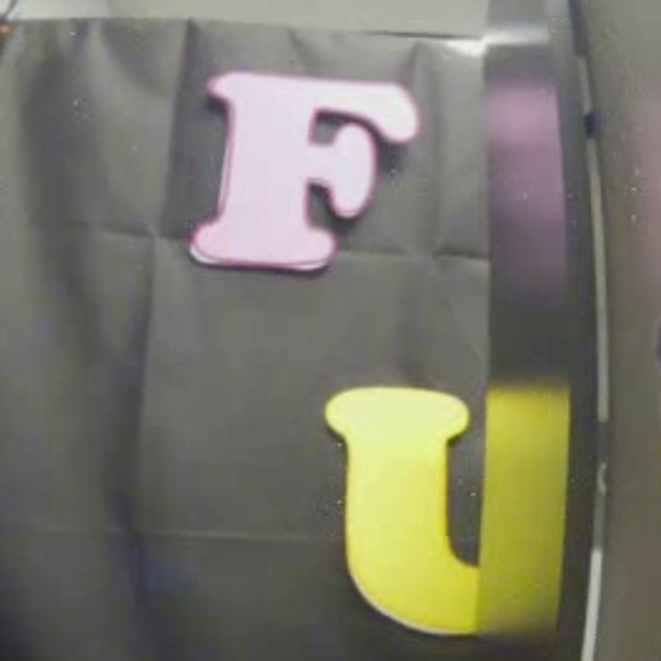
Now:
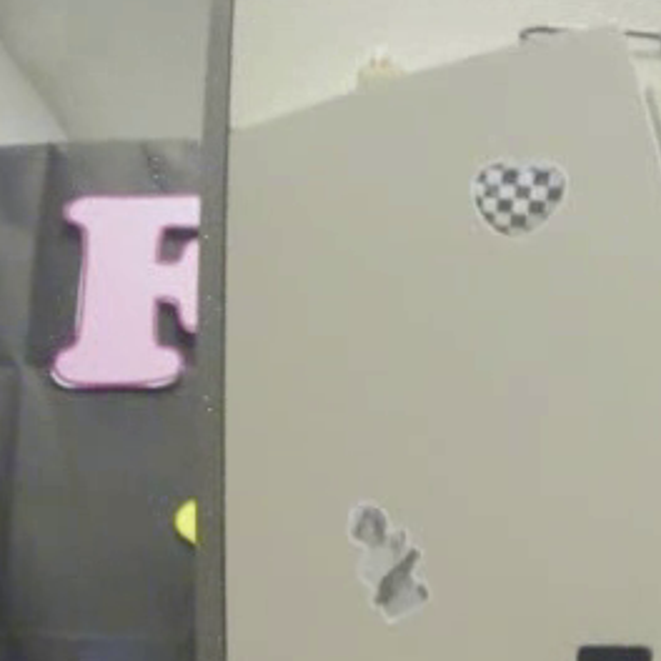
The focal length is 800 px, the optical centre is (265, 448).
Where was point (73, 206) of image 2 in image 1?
[219, 81]
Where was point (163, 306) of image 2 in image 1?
[315, 188]
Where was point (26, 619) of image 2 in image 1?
[157, 517]
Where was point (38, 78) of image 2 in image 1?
out of view
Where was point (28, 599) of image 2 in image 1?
[161, 494]
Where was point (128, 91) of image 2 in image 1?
[204, 4]
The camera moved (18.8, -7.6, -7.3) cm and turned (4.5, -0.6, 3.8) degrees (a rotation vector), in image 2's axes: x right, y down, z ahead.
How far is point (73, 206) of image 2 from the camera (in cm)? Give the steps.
In image 1: (219, 81)
Lens distortion: too large to triangulate
Depth by eye ≈ 107.9 cm
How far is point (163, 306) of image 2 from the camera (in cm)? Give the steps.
In image 1: (315, 188)
Lens distortion: too large to triangulate
Depth by eye ≈ 103.8 cm
